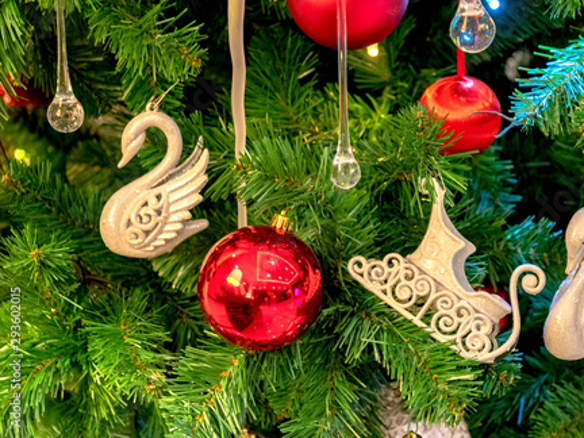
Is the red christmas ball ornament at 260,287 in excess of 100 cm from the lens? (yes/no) No
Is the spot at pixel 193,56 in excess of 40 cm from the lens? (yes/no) Yes
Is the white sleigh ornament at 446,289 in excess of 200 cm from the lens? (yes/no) No
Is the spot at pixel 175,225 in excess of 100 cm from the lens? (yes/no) No
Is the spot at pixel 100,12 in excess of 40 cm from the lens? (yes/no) Yes
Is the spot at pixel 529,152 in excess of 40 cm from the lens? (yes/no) Yes
